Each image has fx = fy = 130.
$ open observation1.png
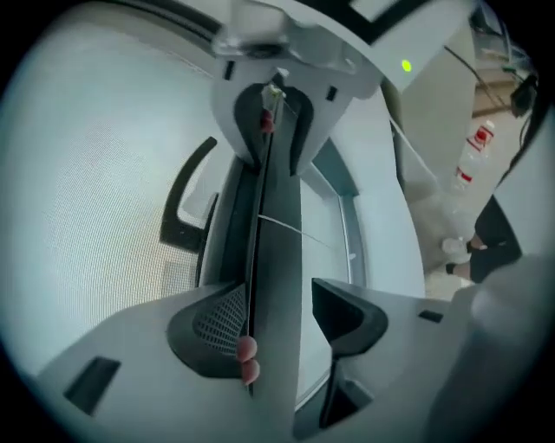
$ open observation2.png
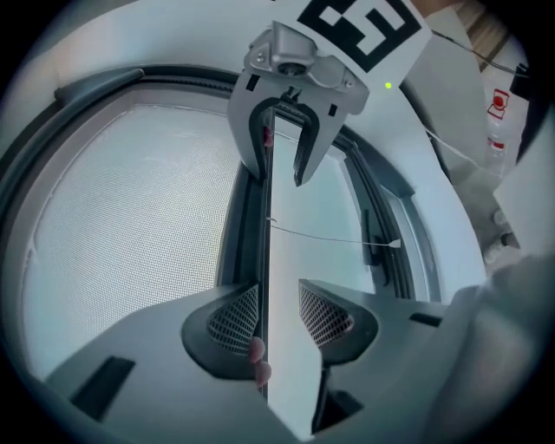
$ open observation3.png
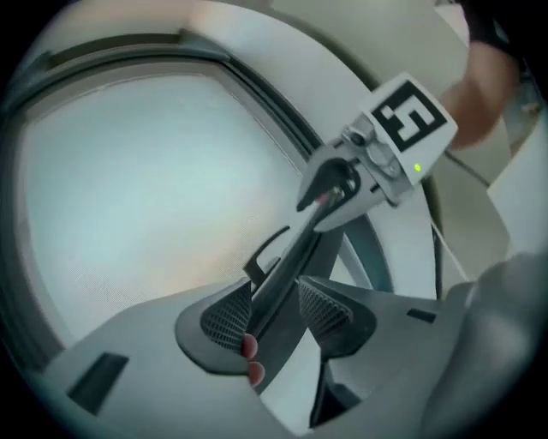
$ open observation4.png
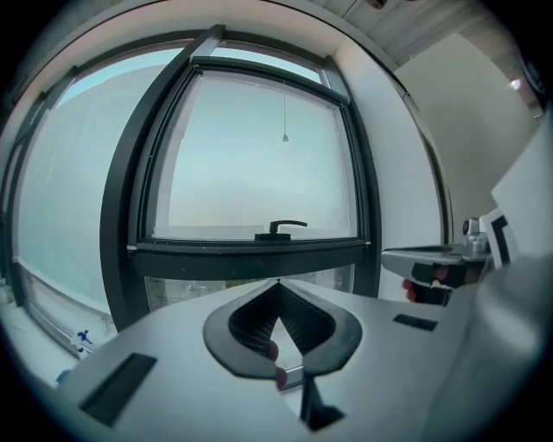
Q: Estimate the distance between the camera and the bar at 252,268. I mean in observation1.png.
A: About 3.9 in from the camera.
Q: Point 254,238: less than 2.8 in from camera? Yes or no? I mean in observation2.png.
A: no
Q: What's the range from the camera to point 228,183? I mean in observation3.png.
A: Somewhere near 10.9 in.
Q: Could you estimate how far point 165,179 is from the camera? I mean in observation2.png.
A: The camera is 6.7 in from point 165,179.
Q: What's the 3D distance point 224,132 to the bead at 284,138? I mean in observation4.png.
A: They're about 9.6 in apart.
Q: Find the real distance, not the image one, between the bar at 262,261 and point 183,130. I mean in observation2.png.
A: That's roughly 13.3 in.
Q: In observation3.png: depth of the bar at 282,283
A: Maybe 8.0 in.
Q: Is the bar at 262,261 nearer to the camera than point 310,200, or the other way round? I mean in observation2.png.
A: The bar at 262,261 is nearer the lens.
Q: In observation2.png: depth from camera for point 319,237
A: The depth is 9.6 in.
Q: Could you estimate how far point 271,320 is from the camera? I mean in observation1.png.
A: About 3.9 in from the camera.
